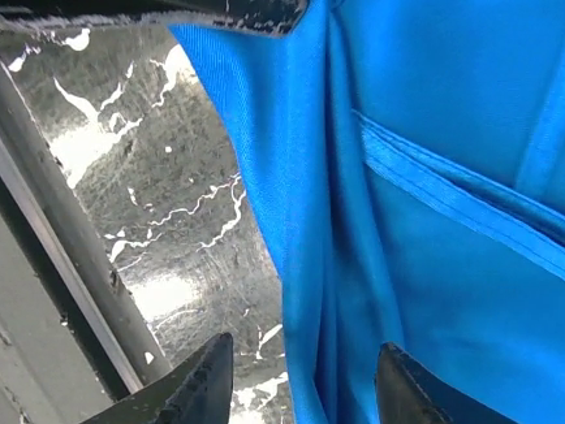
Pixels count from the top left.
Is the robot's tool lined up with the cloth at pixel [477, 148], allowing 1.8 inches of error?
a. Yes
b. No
b
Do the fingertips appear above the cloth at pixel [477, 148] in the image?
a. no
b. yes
a
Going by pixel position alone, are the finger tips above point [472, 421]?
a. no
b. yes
b
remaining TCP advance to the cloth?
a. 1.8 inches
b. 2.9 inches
a
